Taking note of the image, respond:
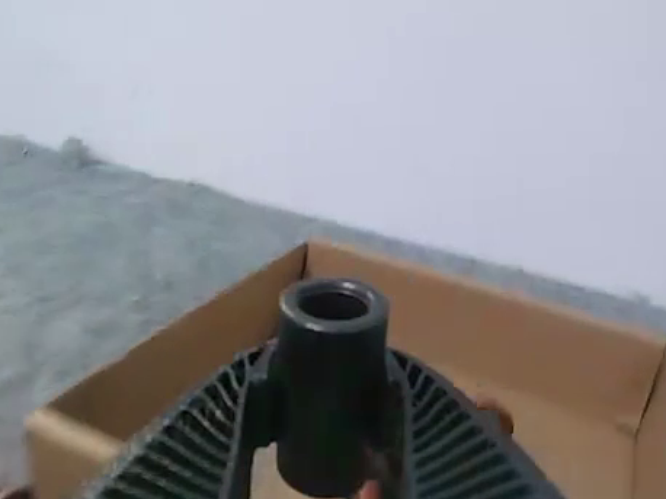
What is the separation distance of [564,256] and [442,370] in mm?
164

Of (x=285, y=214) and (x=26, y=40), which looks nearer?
(x=285, y=214)

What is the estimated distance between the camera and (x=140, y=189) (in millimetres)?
473

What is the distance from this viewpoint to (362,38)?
41.1 cm

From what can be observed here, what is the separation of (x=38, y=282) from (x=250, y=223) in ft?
0.476

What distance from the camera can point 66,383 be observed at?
9.95 inches

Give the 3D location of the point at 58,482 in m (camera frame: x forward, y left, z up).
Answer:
(0.172, 0.068, -0.058)

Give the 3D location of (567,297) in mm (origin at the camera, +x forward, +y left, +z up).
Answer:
(384, -140, -29)

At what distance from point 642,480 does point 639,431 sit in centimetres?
3.4

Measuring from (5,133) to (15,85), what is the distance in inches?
1.77

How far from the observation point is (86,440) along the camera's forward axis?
16.2 centimetres

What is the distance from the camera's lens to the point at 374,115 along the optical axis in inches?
16.76

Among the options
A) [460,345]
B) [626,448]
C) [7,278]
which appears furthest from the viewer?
[7,278]

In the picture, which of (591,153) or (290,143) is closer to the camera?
(591,153)

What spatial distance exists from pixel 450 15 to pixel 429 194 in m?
0.113

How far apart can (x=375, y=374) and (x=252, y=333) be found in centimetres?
15.5

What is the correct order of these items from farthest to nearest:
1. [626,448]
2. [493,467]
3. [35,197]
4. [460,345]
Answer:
[35,197] → [460,345] → [626,448] → [493,467]

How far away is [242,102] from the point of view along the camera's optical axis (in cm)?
46.2

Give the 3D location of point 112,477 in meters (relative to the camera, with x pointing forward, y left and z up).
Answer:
(0.088, 0.028, -0.029)

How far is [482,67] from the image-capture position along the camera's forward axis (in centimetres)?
38.8

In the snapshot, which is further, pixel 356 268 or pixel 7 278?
pixel 7 278

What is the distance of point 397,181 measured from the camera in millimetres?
434

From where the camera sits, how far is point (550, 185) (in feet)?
1.293
